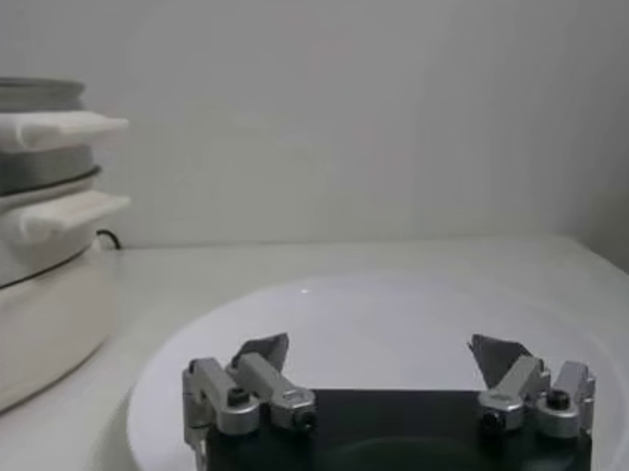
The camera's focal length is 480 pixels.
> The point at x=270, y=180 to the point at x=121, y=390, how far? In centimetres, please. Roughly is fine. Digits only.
37
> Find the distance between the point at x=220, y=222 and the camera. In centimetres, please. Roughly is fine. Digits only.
71
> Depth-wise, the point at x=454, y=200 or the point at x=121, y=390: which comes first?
point at x=121, y=390
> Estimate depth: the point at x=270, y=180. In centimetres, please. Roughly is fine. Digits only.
68
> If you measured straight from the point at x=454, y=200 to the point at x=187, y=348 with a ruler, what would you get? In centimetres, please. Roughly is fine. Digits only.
44
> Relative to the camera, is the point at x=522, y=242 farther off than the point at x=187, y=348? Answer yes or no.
Yes
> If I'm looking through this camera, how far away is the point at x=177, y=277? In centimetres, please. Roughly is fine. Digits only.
61
